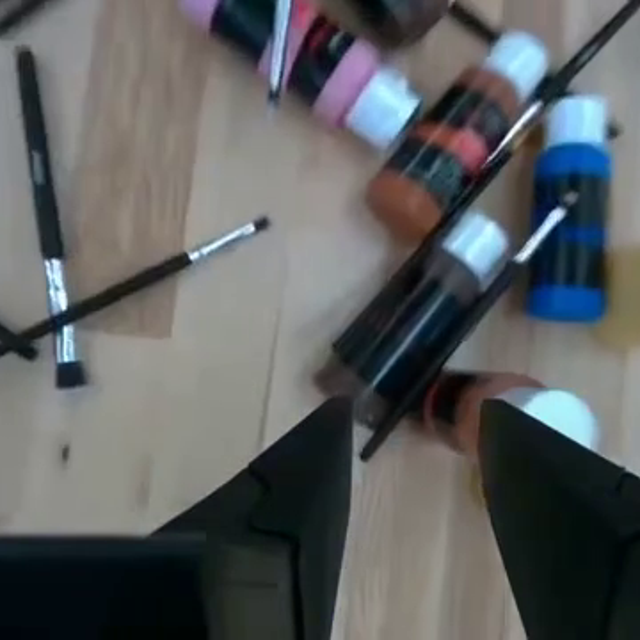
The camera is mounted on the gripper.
- To swap the brush at x=48, y=221 and the thin paintbrush at x=182, y=260, which way should someone at the camera slide the brush at x=48, y=221, right or left?
= right
- In the camera image, which side of the thin paintbrush at x=182, y=260, left or right, is the one nearer the gripper?
= right
